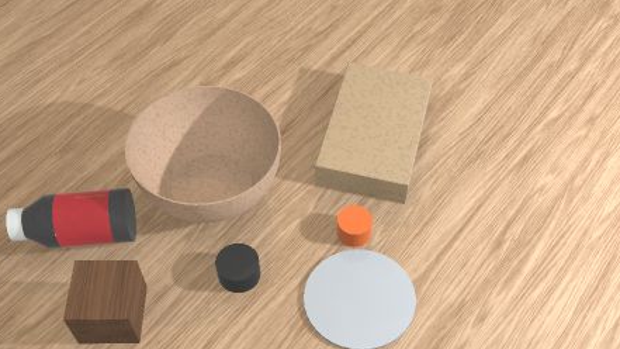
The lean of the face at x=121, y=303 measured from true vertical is 90°.
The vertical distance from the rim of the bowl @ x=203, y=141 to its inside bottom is 6.7 cm.
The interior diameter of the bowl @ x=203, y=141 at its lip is 13.9 cm.
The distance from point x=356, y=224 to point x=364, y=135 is 10.2 cm.
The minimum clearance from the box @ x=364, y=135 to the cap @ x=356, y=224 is 2.9 cm.
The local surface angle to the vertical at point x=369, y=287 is 90°.
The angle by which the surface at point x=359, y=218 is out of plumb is 90°.
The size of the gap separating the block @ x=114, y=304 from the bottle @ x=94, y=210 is 3.4 cm.
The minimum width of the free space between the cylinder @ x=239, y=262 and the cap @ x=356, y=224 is 8.2 cm.
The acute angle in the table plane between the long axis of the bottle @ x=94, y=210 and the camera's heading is 84°.
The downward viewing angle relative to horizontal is 53°.
